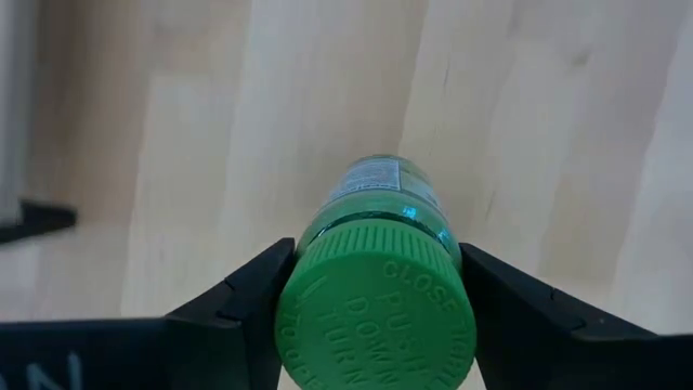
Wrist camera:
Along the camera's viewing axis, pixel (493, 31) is 7.6 in out.
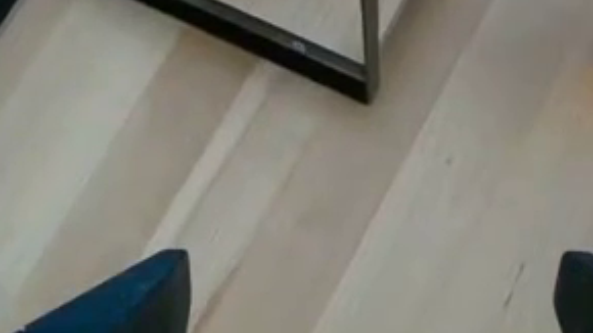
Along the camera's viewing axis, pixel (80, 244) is 13.5 in out.
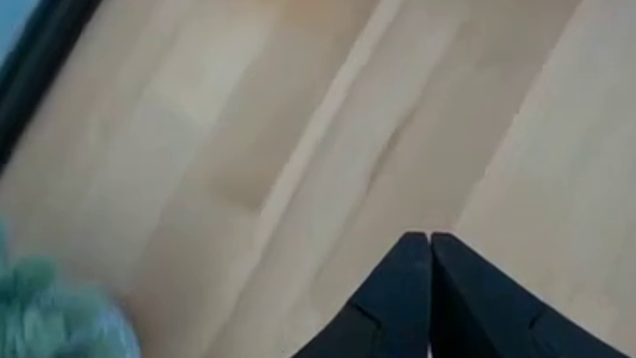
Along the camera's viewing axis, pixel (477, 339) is 2.7 in out.
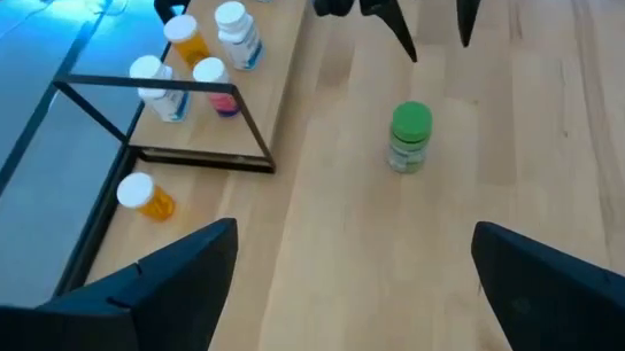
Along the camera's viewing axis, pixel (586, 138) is 18.6 in out.
